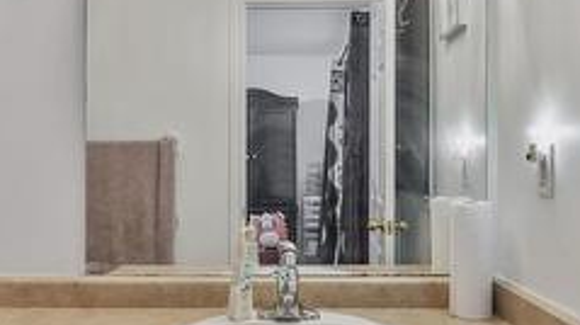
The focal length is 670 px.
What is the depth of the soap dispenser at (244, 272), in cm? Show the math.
Edges: (244, 223), (240, 321)
Physical size ≈ 21.2 cm
Size in pixels = √((244 - 240)² + (321 - 223)²) = 98 px
Distance = focal length · physical size / size in pixels = 670 · 21.2 / 98 = 144.9 cm
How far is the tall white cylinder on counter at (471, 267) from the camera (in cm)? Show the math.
Edges: (473, 200), (470, 319)
Physical size ≈ 26.9 cm
Size in pixels = √((473 - 470)² + (319 - 200)²) = 119 px
Distance = focal length · physical size / size in pixels = 670 · 26.9 / 119 = 151.5 cm
